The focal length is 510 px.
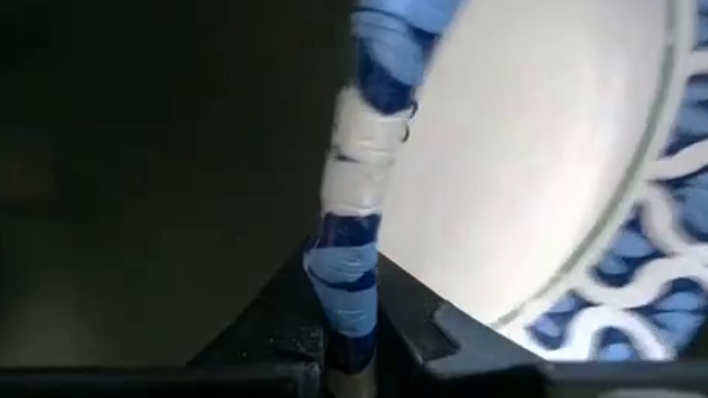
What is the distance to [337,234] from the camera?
0.073 meters

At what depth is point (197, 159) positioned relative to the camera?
0.817 ft

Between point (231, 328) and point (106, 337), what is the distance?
0.795 feet

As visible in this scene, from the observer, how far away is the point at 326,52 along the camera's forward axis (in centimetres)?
22.7

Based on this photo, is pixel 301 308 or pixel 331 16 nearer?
pixel 301 308

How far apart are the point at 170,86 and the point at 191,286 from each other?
4.04 inches

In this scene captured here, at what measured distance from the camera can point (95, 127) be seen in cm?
26.8

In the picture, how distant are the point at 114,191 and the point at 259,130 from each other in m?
0.093

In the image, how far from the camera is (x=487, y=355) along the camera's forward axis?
0.063 metres

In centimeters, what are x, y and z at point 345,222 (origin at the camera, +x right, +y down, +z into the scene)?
(-0.1, 0.3, 7.3)

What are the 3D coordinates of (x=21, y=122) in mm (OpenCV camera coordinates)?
(-200, -46, 284)

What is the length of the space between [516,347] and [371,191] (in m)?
0.027

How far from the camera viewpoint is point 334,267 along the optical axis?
0.245 feet

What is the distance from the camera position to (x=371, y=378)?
0.077 m

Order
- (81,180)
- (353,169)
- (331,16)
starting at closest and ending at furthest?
(353,169) → (331,16) → (81,180)

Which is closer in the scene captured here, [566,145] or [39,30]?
[566,145]

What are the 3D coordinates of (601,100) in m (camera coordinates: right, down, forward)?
(0.078, -0.031, 0.168)

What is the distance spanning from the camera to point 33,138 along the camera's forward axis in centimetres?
28.2

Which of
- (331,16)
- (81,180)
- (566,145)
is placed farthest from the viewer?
(81,180)

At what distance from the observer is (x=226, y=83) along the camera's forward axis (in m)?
0.243

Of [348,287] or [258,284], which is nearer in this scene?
[348,287]

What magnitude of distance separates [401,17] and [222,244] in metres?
0.200
